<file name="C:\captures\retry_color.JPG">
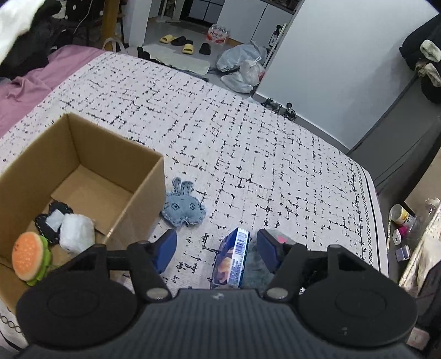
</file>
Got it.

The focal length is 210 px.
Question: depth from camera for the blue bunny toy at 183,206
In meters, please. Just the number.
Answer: 0.261

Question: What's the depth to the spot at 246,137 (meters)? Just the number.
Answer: 0.424

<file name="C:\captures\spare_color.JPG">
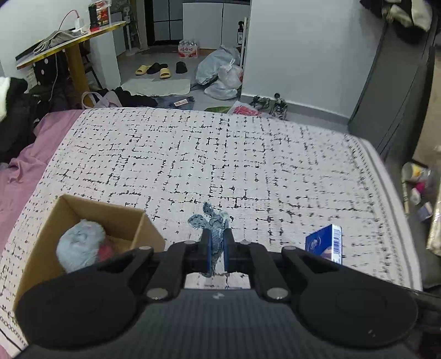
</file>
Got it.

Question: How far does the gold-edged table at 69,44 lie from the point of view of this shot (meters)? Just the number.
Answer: 0.444

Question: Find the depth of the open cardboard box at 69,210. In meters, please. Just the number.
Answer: 0.247

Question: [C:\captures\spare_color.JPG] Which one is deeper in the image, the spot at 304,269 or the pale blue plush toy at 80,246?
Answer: pale blue plush toy at 80,246

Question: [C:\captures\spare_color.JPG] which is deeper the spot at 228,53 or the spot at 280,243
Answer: spot at 228,53

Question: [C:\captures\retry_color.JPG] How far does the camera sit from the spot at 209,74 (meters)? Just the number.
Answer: 1.446

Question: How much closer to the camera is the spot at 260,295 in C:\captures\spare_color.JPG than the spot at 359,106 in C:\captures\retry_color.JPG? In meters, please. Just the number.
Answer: 1.078

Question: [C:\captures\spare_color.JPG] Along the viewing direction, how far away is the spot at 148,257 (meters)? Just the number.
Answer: 0.085

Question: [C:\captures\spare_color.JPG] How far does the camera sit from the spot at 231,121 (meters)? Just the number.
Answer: 0.508

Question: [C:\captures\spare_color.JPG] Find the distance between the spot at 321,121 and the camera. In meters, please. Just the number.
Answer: 1.368

